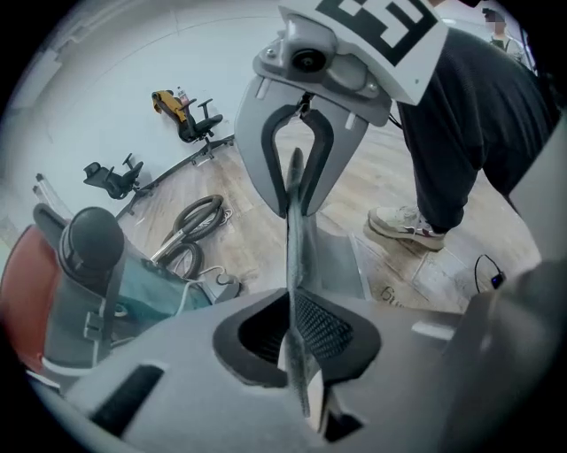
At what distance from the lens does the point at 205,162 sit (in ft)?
4.913

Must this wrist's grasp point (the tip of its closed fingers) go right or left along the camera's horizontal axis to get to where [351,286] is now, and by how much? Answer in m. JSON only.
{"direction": "right", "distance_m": 0.165}

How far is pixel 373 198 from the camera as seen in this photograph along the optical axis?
1.627 ft

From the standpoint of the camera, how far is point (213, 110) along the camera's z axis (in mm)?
1584

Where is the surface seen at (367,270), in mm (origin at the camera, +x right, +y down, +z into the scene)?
(224, 128, 334)

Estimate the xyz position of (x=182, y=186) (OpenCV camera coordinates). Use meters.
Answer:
(-1.133, -0.419, 1.181)

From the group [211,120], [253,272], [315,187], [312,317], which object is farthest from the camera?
[211,120]

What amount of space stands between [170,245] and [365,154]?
1.190 m

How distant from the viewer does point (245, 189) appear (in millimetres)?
761

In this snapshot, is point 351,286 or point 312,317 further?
point 351,286

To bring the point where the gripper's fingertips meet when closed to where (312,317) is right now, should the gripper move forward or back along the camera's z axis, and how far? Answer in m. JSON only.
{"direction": "back", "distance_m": 0.034}

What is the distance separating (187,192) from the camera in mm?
1011

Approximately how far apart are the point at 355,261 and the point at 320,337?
1.136ft

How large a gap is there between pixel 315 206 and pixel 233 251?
0.449m

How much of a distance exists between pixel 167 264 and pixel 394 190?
3.675 feet

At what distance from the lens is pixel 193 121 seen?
4.121ft

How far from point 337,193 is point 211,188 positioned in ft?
2.904

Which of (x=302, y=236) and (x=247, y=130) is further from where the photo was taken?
(x=302, y=236)

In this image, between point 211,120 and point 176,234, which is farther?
point 211,120

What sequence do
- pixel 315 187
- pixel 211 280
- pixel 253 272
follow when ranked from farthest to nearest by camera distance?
pixel 253 272 → pixel 211 280 → pixel 315 187

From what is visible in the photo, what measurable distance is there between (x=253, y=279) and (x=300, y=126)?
195.0cm

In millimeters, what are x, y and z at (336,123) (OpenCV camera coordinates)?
(36, -76, 82)

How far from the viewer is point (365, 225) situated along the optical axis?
0.428 meters

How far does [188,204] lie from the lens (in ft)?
2.774

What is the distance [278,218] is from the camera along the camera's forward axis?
549 mm

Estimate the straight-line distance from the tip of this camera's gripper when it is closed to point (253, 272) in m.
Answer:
0.339

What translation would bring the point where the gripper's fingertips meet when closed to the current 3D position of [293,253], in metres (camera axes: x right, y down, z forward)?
(-0.002, -0.027, 0.013)
